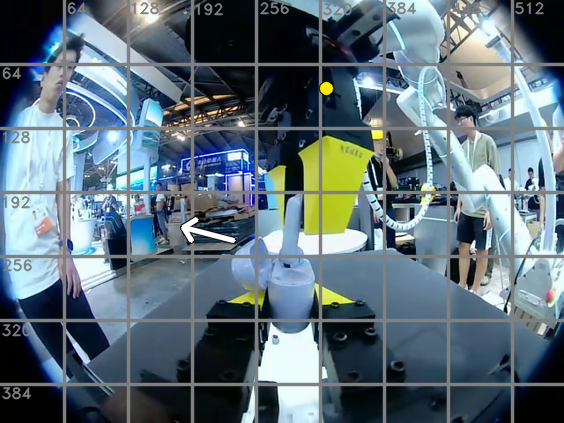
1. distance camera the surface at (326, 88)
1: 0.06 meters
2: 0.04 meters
1
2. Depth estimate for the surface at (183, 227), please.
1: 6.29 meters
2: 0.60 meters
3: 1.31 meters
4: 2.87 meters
4
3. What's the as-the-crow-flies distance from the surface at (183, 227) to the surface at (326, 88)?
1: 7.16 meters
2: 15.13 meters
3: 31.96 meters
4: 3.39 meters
4
